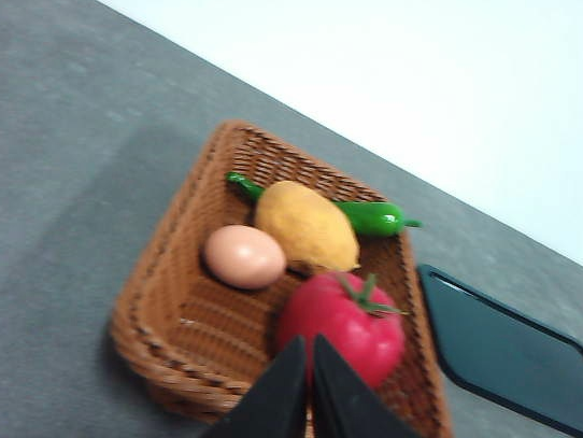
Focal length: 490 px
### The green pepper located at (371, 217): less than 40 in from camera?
yep

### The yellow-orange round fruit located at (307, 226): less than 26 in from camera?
yep

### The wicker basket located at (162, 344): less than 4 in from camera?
nope

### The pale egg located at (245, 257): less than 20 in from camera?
yep

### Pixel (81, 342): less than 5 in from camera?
nope

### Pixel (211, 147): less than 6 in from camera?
nope

